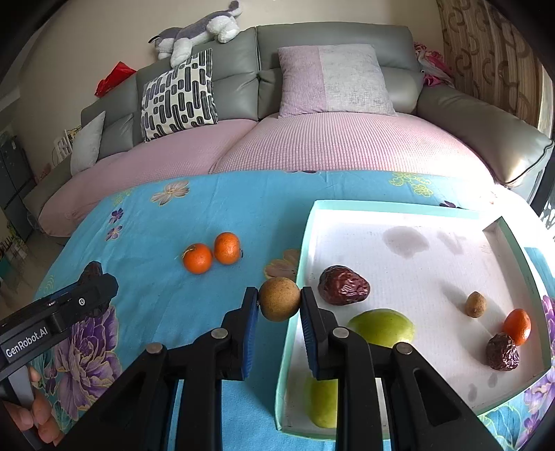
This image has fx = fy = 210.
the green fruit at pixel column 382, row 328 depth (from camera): 12.6 cm
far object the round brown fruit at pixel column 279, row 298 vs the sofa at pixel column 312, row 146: The sofa
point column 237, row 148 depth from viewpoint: 49.8 cm
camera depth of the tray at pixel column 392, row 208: 22.5 cm
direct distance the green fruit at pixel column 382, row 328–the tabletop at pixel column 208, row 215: 26.6 cm
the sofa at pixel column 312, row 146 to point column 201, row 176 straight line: 24.3 cm
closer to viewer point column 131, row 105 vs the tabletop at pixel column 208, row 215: The tabletop at pixel column 208, row 215
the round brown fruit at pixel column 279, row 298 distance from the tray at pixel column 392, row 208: 19.2 cm
